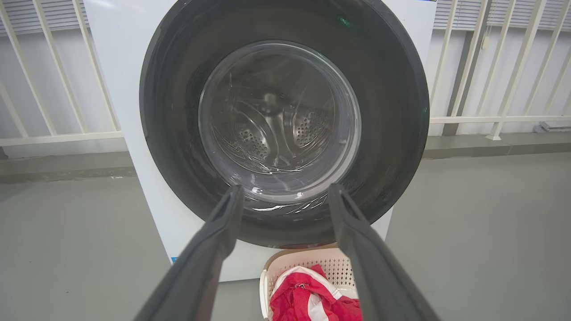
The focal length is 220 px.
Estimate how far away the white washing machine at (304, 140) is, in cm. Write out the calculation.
Physical size ≈ 56.8 cm
Edges: (126, 140), (425, 140)
Size in pixels = 425 - 126 = 299 px
Depth = focal length × physical size / size in pixels = 220 × 56.8 / 299 = 41.8 cm
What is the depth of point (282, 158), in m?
0.522
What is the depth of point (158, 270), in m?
0.719
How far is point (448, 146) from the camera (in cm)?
146.5
